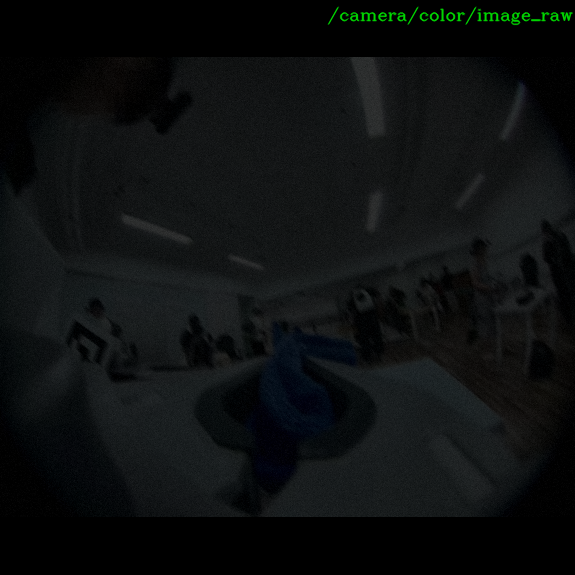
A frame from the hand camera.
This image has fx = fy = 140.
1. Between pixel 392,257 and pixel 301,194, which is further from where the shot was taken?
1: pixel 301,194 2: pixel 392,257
2
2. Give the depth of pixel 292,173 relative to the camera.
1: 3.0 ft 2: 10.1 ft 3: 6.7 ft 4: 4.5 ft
3
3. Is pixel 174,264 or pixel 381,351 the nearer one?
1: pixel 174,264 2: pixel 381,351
2
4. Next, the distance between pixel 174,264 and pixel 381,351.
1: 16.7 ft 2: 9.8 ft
1
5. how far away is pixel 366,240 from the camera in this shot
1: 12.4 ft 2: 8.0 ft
1
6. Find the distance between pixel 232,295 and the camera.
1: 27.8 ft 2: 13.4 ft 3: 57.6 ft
2
